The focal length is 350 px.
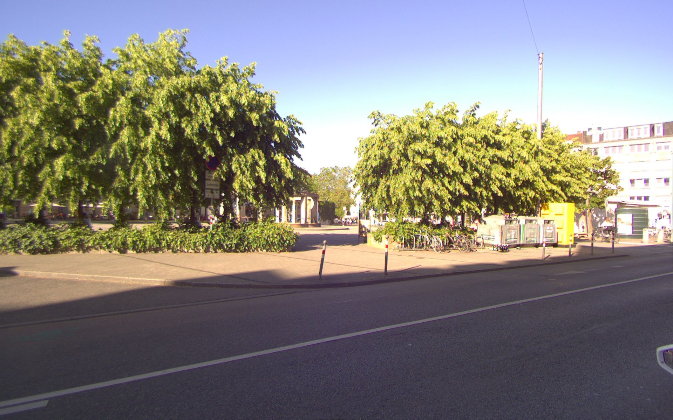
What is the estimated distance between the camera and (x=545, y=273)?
9913 mm

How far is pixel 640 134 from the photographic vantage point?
6497 cm

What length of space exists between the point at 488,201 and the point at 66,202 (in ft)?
62.8

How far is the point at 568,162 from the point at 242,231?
19.5 metres

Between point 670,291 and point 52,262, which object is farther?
point 52,262

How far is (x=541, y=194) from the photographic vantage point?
64.5 feet

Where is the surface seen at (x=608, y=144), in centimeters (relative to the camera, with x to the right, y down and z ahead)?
(5262, -1286, 6744)

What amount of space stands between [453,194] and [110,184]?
14.7 meters

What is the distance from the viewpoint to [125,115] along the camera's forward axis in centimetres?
1148

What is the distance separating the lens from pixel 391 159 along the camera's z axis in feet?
52.8

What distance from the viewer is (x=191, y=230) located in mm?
14192

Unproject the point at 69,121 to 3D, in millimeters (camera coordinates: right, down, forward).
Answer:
(-9026, -2908, 11537)

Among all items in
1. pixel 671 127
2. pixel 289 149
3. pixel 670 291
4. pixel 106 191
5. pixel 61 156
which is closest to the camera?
pixel 670 291

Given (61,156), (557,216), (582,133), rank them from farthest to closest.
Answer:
(582,133) → (557,216) → (61,156)

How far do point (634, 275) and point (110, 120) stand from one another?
1608 cm

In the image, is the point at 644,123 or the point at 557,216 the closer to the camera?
the point at 557,216

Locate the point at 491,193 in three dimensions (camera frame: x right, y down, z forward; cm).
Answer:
(847, -102, 1915)

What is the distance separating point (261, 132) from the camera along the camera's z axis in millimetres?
13893

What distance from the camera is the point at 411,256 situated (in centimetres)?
1315

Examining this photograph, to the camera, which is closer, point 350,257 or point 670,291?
point 670,291

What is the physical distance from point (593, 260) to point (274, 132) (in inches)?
521

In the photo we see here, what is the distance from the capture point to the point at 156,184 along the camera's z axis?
12499 mm

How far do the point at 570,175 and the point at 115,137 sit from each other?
74.9ft
